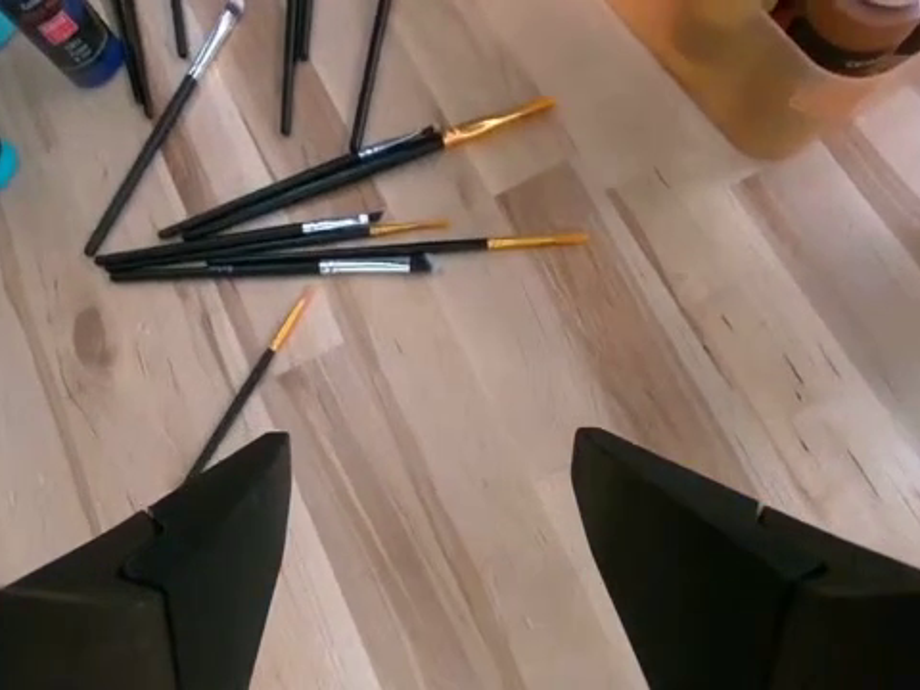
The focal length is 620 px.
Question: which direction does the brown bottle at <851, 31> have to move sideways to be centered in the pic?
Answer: Left

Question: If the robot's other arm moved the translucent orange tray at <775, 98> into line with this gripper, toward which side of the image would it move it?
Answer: Left

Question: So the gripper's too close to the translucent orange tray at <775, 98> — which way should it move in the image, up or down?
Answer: Down

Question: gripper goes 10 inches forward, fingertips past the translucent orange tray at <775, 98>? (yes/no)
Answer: Yes

